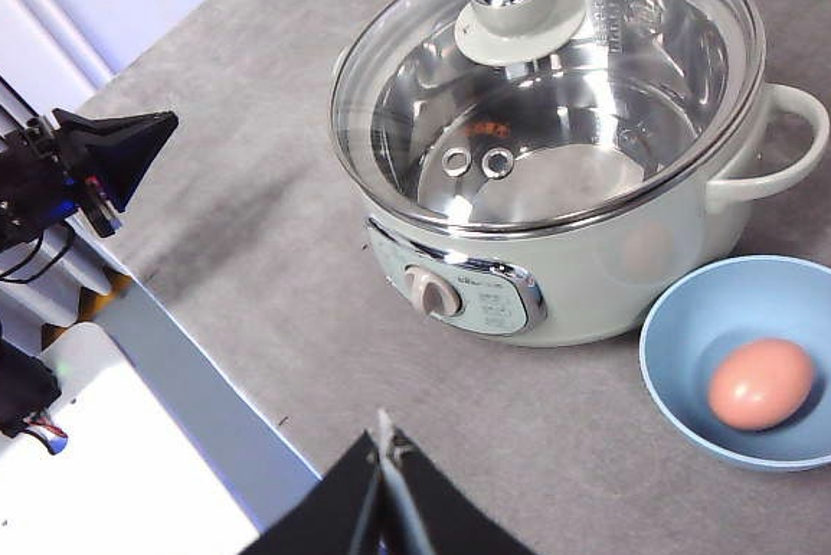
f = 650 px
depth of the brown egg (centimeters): 34
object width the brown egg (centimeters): 6
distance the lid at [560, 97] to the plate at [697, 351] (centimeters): 20
